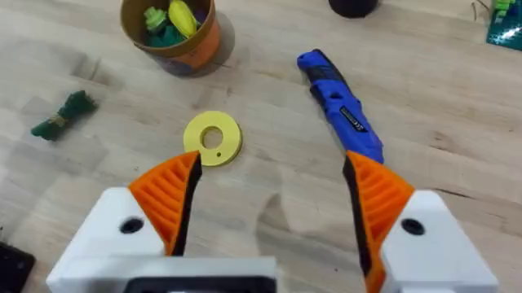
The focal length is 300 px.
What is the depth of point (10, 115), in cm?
52.2
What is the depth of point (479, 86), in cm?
46.0
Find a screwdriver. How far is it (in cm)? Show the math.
Location: (338, 107)
Edges: (326, 117), (358, 99)
Apparent size = sqrt((358 - 326)^2 + (117 - 99)^2) = 37 px
Real size ≈ 5.4 cm
Depth = focal length * real size / apparent size = 300 * 5.4 / 37 = 43.8 cm
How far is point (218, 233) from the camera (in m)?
0.44
